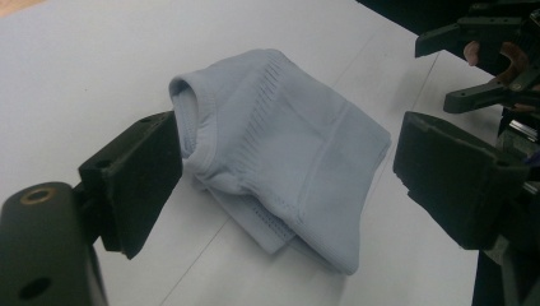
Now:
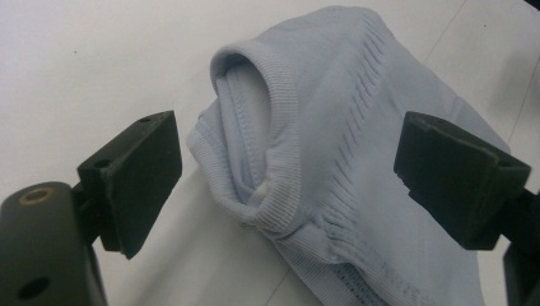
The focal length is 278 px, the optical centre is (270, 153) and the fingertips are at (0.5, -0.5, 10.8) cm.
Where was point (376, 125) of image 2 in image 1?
[277, 118]
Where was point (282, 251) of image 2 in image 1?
[216, 198]
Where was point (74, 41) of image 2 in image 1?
[85, 83]
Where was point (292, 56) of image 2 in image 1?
[214, 80]
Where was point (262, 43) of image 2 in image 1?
[197, 74]
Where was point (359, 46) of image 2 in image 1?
[262, 72]
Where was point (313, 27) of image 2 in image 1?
[233, 63]
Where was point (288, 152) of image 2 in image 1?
[209, 130]
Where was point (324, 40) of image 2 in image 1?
[237, 69]
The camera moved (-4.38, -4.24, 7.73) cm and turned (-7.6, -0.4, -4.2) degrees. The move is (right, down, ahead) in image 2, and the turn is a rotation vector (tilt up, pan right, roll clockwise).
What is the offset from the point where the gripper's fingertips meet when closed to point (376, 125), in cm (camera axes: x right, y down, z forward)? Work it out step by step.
Match in image 1: (277, 118)
Lens distortion: small
With the camera's turn undone = (277, 118) rotated by (7.6, 0.4, 4.2) degrees = (283, 80)
Disparity in x = 283 - 376 = -93 px
Pixels from centre = 283 - 270 = 13 px
Depth = (focal length · move right - pixels from centre · move ahead) / disparity = (278 · (-4.38) - 13 · 7.73) / (-93) = (-1217.64 - 100.49) / (-93) = -1318.13 / (-93) = 14.2 cm
Right of the camera = (x - centre x) · depth / focal length = (376 - 270) · 14.2 / 278 = 5.4 cm
Down from the camera = (y - centre y) · depth / focal length = (125 - 153) · 14.2 / 278 = -1.4 cm
From the fingertips = (right, down, depth) - fingertips = (5.4, -1.4, 14.2) - (0.5, -0.5, 10.8) = (4.9, -0.9, 3.4) cm
Between the fingers? no
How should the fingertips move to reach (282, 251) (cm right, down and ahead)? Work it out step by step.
Match in image 1: (216, 198)
Lens distortion: small
With the camera's turn undone = (216, 198) rotated by (7.6, 0.4, 4.2) degrees = (217, 157)
Disparity in y = 157 - 251 = -94 px
Pixels from centre = 157 - 153 = 4 px
Depth = (focal length · move down - pixels from centre · move ahead) / disparity = (278 · (-4.24) - 4 · 7.73) / (-94) = (-1178.72 - 30.92) / (-94) = -1209.64 / (-94) = 12.9 cm
Right of the camera = (x - centre x) · depth / focal length = (282 - 270) · 12.9 / 278 = 0.6 cm
Down from the camera = (y - centre y) · depth / focal length = (251 - 153) · 12.9 / 278 = 4.5 cm
From the fingertips = (right, down, depth) - fingertips = (0.6, 4.5, 12.9) - (0.5, -0.5, 10.8) = (0.1, 5.0, 2.1) cm
Between the fingers? no
